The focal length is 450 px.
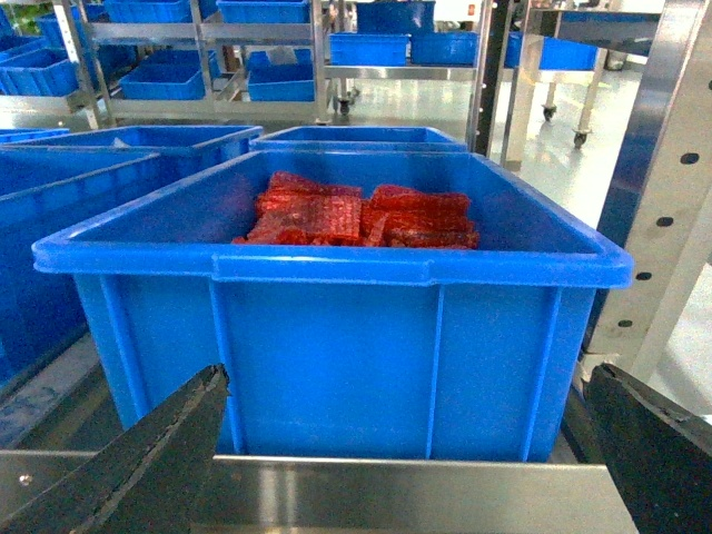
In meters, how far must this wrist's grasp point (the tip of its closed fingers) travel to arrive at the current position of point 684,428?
0.054

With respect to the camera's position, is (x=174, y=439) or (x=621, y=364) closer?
(x=174, y=439)

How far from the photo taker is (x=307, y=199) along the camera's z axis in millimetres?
621

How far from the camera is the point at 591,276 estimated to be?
0.241 m

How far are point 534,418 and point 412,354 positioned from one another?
0.312ft

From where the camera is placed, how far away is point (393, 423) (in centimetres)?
30.0

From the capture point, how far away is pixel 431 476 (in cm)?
30.5

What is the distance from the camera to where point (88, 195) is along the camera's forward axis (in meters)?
0.513

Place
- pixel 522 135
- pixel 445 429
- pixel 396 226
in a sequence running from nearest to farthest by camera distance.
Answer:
1. pixel 445 429
2. pixel 396 226
3. pixel 522 135

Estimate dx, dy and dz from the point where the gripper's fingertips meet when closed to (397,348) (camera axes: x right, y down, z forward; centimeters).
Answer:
(1.2, 2.2, 17.3)

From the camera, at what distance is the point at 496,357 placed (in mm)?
275

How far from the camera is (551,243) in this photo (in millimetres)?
330

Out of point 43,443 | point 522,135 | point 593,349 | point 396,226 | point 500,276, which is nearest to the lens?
point 500,276

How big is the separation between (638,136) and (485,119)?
0.632 metres

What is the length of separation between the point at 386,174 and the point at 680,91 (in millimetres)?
436

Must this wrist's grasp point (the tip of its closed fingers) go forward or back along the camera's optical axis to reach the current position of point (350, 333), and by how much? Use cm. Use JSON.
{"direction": "forward", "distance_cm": 16.9}

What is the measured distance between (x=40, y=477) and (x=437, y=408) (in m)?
0.288

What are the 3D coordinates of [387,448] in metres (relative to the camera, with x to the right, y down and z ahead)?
(0.017, 0.121, 0.310)

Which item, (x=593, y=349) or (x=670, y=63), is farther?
(x=593, y=349)

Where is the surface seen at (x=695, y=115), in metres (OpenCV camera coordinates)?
(0.228, -0.111, 0.303)

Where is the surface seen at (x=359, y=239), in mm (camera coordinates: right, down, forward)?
(-5, -47, 569)

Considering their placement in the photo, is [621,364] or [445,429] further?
[621,364]

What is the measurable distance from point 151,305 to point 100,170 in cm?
36.2

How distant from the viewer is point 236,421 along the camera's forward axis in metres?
0.302

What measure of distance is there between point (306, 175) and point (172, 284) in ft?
1.522

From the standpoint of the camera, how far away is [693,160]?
12.52 inches

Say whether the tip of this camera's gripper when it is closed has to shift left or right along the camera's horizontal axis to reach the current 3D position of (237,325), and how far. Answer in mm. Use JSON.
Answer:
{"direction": "left", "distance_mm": 86}
